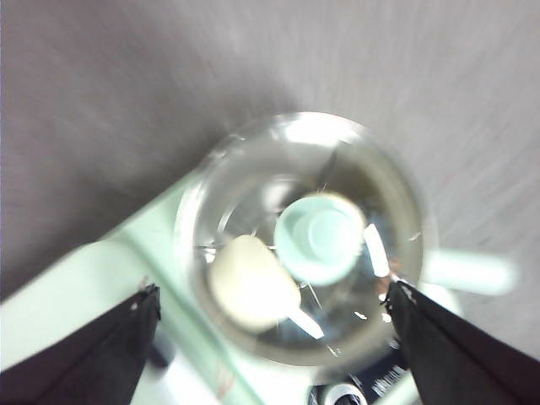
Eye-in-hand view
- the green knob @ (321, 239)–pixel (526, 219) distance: 34.5 cm
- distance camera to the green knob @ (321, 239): 18.7 cm
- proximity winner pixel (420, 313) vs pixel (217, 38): pixel (420, 313)
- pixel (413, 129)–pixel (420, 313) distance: 35.3 cm
